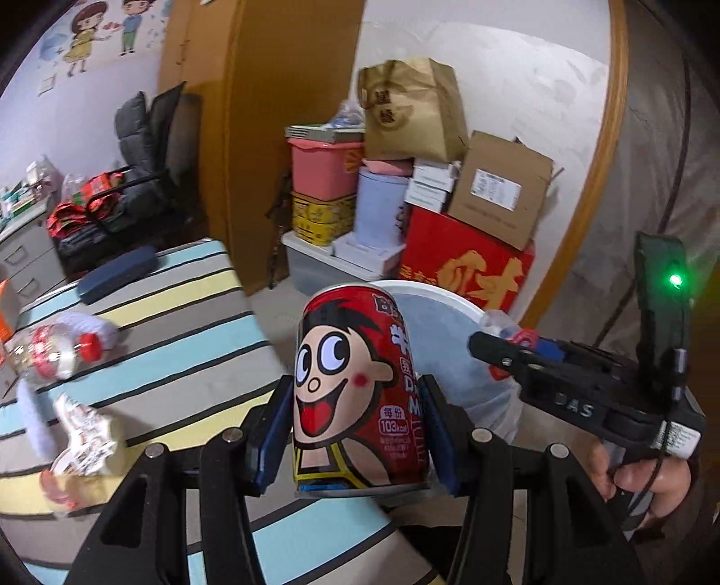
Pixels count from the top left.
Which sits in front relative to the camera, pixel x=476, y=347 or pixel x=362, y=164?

pixel x=476, y=347

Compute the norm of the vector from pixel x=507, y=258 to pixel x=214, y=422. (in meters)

0.771

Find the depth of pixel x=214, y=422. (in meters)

0.193

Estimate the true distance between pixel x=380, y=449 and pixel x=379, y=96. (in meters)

0.794

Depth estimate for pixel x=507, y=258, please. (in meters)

0.687

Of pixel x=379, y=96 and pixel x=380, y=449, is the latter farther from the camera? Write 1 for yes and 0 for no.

0

